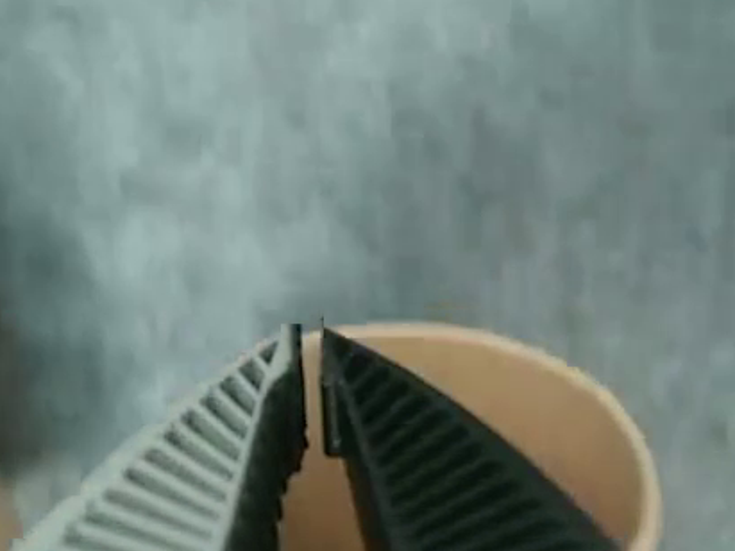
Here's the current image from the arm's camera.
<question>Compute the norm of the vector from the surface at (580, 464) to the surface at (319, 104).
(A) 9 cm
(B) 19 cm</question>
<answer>A</answer>
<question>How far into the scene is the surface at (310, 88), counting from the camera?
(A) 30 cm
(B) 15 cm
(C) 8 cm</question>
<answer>B</answer>
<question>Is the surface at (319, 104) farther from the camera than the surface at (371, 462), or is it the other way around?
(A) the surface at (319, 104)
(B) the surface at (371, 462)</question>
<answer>A</answer>
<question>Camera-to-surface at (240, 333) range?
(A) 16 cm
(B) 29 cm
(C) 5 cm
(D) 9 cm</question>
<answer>A</answer>
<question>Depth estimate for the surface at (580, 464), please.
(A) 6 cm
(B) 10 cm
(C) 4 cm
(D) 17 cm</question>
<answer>D</answer>
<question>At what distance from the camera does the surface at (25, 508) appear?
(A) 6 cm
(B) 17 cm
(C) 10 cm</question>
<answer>B</answer>
